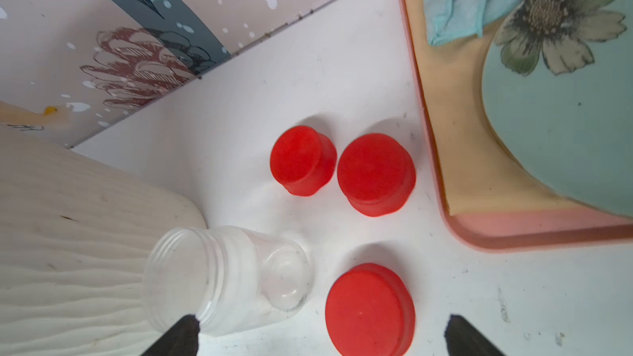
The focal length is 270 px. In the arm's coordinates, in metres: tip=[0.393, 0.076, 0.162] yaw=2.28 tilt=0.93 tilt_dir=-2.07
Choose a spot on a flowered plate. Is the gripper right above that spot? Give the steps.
Flowered plate: at (594, 114)
Spot straight below the gripper: (392, 311)
Gap right in the picture ≈ 0.153 m
Gap up in the picture ≈ 0.124 m
Picture right, in the arm's axes = (cos(yaw), sin(yaw)) = (cos(2.28), sin(2.28)) = (-0.651, 0.759)
Picture up, in the arm's axes = (-sin(yaw), cos(yaw)) = (-0.759, -0.651)
Move = gap right × picture right + gap up × picture up = 0.153 × (-0.651, 0.759) + 0.124 × (-0.759, -0.651) = (-0.194, 0.035) m
Target = tip + move = (0.393, 0.076) + (-0.194, 0.035) = (0.199, 0.111) m
Length of the move = √((-0.194)² + 0.035²) = 0.197 m
Lined up (within 0.02 m)? 0.197 ≥ 0.02, so no
